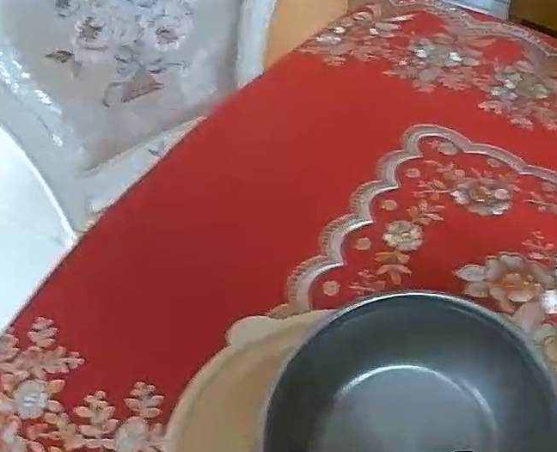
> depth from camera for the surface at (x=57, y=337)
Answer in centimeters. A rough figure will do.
Roughly 34 centimeters.
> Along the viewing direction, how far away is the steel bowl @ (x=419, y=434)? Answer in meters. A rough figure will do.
That's 0.18 meters.
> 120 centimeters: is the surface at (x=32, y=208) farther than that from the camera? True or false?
True
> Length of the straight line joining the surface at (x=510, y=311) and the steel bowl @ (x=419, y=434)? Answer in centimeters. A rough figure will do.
~18 centimeters
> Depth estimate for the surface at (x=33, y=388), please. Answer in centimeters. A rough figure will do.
Maybe 32 centimeters.
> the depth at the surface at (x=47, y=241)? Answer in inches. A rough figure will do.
Approximately 56 inches.
